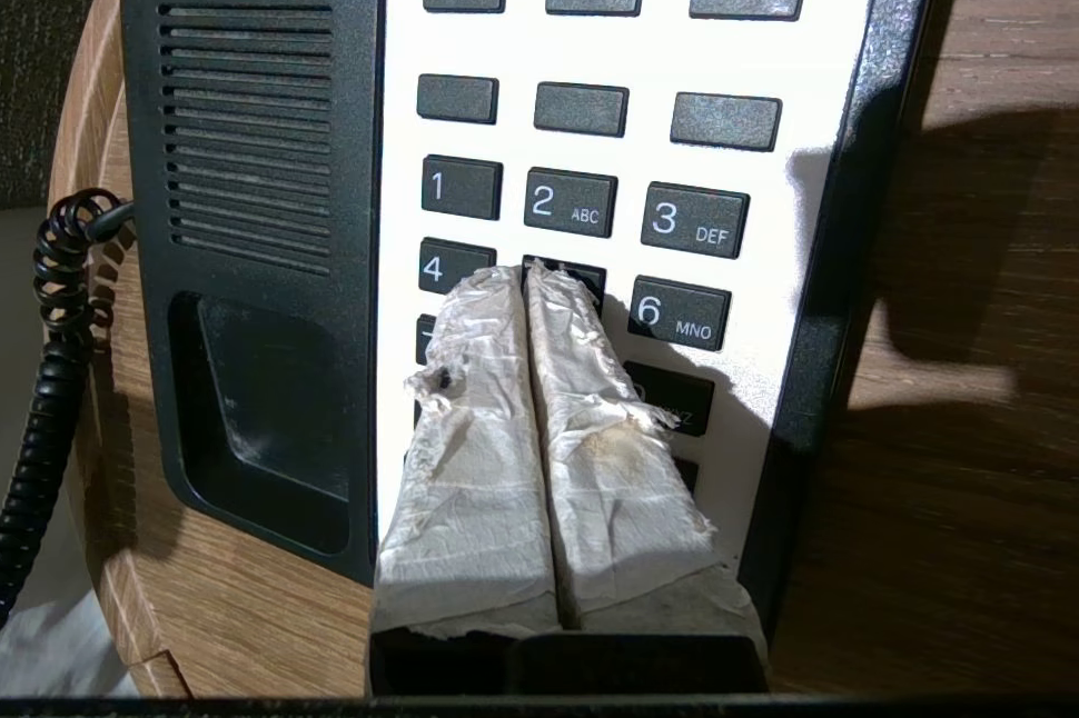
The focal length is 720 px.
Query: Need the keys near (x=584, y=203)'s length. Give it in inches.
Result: approximately 0.6 inches
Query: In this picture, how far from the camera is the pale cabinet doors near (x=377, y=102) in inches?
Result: This photo doesn't show any pale cabinet doors.
